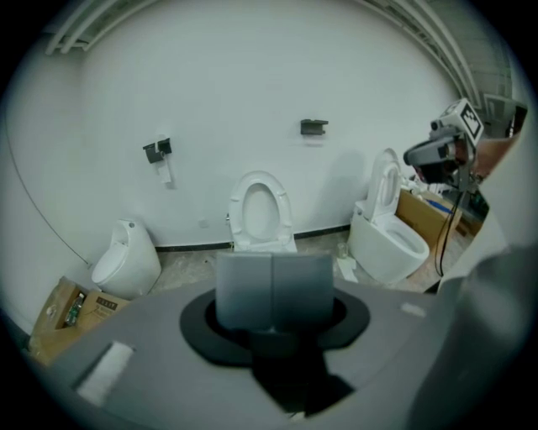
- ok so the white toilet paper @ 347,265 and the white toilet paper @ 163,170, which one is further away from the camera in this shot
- The white toilet paper @ 347,265 is the farther one.
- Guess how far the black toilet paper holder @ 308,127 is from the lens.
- Somewhere near 740mm.
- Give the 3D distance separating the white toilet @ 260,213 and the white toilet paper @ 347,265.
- Somewhere around 901mm.
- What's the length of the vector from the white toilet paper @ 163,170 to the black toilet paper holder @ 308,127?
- roughly 1063mm
